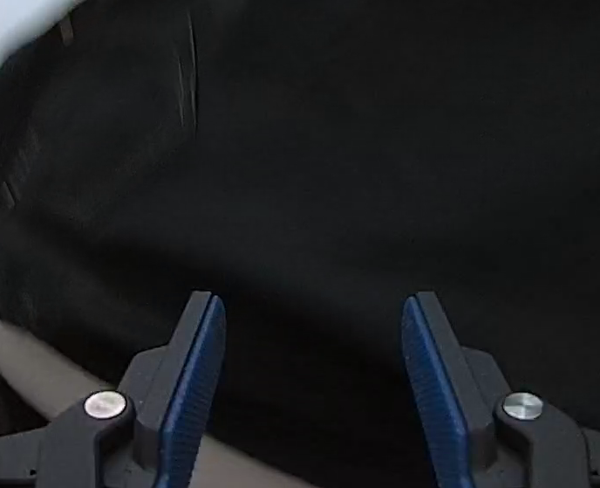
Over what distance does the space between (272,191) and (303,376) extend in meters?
0.066

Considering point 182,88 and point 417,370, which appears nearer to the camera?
point 417,370

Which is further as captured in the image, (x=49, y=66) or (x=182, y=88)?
(x=49, y=66)

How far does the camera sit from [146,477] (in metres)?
0.073

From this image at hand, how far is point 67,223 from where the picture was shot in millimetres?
245

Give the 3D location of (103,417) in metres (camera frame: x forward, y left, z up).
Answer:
(0.079, 0.031, -0.028)

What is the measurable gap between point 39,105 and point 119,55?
69 mm

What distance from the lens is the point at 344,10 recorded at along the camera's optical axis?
190mm

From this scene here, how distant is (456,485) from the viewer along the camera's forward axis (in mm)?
75

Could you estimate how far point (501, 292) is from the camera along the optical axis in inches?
5.65

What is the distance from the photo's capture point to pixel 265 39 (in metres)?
0.208

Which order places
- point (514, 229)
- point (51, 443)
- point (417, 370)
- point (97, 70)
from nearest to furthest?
point (51, 443) → point (417, 370) → point (514, 229) → point (97, 70)

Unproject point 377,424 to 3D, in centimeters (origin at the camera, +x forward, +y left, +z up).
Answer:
(15.5, -2.3, -5.5)

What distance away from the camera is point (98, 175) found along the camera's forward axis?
0.242 metres

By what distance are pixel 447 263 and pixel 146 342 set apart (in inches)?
4.68

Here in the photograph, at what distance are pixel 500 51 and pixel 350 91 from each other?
0.179 feet

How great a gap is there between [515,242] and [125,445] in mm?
115

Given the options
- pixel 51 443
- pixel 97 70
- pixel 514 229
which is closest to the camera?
pixel 51 443

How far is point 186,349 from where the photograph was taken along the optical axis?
100 mm

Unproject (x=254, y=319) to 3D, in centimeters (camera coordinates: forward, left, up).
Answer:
(18.2, 1.5, -2.6)

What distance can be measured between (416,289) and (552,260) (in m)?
0.041

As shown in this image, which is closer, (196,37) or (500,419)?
(500,419)

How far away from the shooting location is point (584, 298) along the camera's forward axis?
5.15 inches
